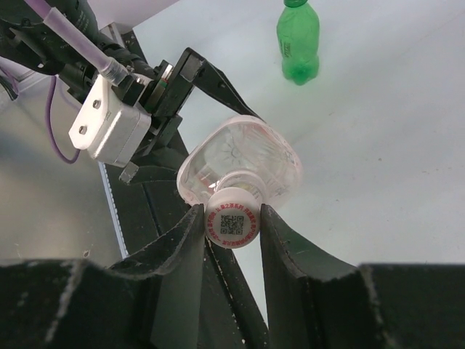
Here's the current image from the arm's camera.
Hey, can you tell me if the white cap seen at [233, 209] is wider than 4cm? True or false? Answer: false
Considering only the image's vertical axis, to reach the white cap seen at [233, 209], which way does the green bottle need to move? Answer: down
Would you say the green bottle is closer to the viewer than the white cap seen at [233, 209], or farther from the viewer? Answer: farther
